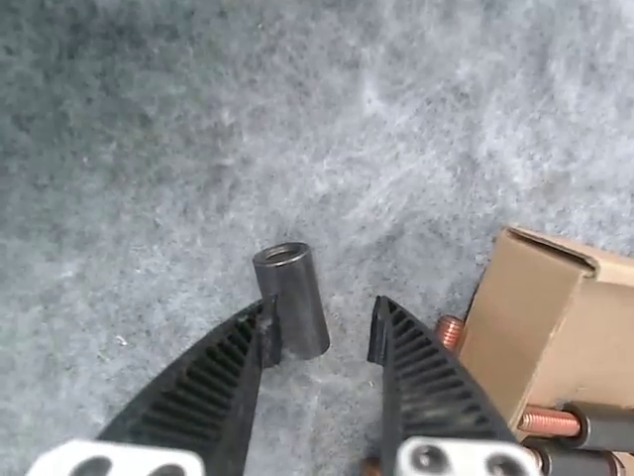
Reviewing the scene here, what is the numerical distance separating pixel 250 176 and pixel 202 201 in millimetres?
16

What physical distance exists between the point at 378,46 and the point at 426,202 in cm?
5.4

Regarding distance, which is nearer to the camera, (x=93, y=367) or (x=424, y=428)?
(x=424, y=428)

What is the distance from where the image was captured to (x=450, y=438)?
80 millimetres

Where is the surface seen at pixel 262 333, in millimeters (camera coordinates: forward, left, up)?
(114, 17, -24)

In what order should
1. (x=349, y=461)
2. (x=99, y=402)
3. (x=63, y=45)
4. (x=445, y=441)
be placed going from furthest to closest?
1. (x=349, y=461)
2. (x=99, y=402)
3. (x=63, y=45)
4. (x=445, y=441)

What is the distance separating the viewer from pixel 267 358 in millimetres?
116

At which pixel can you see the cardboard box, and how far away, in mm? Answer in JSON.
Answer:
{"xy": [555, 316], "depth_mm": 134}

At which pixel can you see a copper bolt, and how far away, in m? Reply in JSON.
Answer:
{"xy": [451, 330], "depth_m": 0.164}

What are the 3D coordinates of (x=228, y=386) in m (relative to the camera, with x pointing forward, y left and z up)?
(0.094, 0.021, -0.031)

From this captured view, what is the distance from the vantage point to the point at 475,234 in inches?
6.52

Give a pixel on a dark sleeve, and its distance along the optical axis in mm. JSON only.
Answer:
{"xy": [291, 297], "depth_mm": 137}

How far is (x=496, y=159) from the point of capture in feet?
0.531

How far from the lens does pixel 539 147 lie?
0.166 m

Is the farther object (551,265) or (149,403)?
(551,265)

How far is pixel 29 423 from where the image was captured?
0.441ft

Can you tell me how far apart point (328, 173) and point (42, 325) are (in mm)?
96

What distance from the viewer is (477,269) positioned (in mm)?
169

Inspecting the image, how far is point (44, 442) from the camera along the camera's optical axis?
137 millimetres

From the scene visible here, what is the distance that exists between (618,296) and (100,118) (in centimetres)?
20.7
